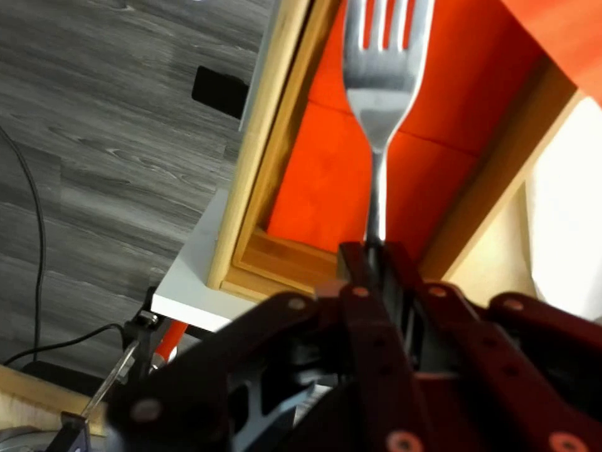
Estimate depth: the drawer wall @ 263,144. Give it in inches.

11.2

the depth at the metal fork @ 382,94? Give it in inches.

6.1

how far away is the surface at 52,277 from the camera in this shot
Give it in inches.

59.6

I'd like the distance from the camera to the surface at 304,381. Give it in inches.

4.8

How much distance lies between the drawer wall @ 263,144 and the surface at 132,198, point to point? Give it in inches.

44.2

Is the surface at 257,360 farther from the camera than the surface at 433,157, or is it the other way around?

surface at 433,157

